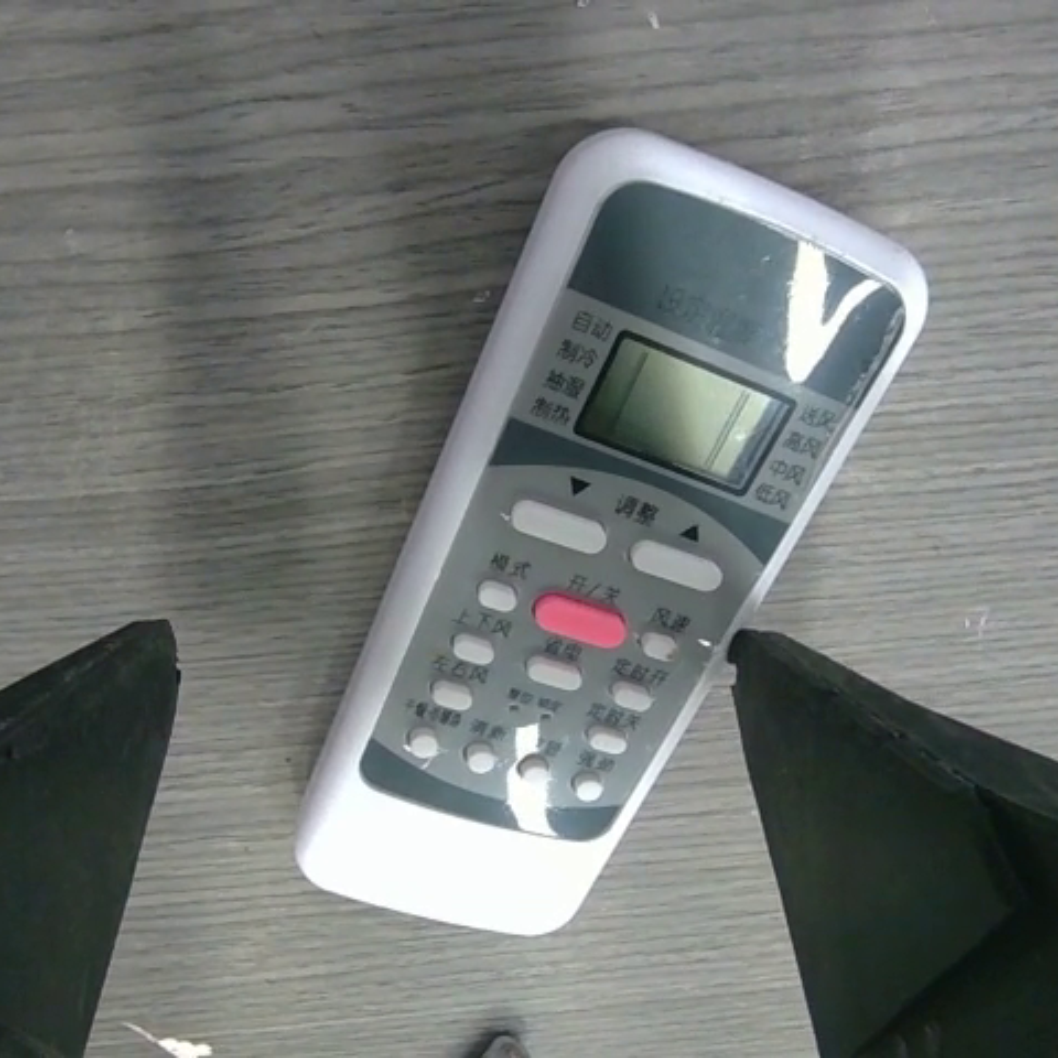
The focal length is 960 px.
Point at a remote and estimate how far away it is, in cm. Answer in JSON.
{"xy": [713, 309], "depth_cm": 12.6}
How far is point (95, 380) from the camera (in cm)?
14.2
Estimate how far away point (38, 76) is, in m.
0.124
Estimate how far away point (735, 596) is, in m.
0.142
